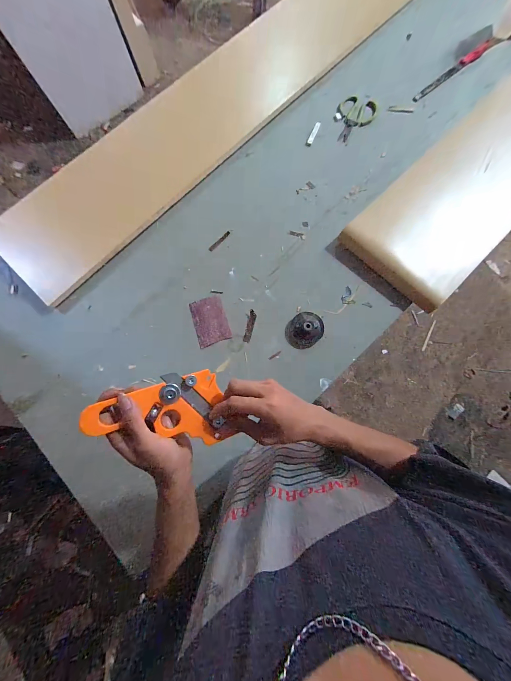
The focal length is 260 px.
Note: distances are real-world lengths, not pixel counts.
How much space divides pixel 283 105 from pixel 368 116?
26.2 cm

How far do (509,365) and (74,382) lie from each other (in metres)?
2.142

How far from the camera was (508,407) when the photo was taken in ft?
4.411

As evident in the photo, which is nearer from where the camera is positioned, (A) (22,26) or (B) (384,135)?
(B) (384,135)

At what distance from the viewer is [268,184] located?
28.64 inches

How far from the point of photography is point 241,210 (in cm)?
72.0

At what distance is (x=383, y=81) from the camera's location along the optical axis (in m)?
0.813

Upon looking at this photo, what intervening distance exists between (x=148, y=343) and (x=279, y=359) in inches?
13.49

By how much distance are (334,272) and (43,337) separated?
785 millimetres

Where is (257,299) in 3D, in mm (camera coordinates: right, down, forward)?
(5, -109, 676)

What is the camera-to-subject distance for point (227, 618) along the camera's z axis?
0.206 meters

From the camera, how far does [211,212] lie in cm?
71.8

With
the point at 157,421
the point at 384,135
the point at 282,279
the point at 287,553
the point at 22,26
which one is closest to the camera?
the point at 287,553

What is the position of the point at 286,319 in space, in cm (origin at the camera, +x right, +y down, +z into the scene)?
(8.0, -5.6, 66.6)

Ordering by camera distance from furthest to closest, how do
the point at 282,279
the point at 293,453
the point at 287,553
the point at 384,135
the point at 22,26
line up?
the point at 22,26, the point at 384,135, the point at 282,279, the point at 293,453, the point at 287,553

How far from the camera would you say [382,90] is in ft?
2.643

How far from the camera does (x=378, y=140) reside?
767 mm

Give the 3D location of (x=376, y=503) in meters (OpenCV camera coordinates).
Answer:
(0.115, 0.156, 0.244)

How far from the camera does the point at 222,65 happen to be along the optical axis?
0.827 m

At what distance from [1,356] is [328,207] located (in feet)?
3.130

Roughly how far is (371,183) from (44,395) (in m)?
1.046

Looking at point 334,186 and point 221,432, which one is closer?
point 221,432

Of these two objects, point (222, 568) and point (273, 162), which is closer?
point (222, 568)
